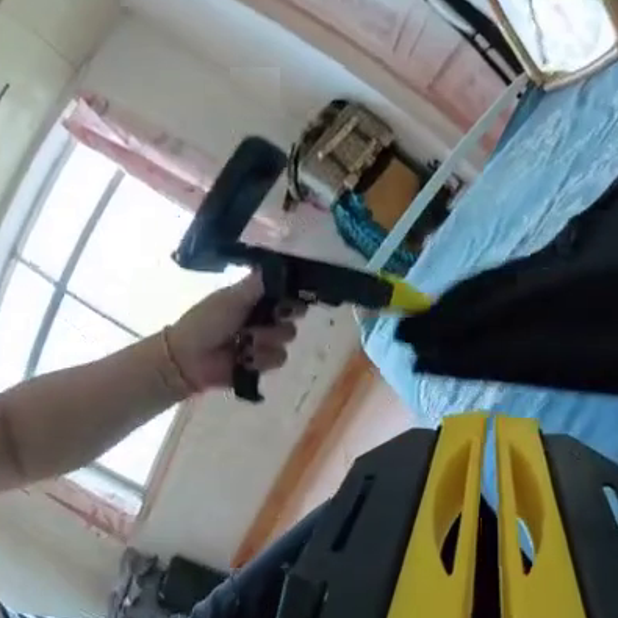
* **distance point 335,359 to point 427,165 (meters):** 1.76
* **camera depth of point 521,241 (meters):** 0.66
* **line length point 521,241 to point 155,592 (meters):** 4.37
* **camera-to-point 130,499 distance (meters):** 3.97
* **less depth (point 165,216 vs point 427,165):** point 427,165
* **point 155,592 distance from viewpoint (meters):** 3.60
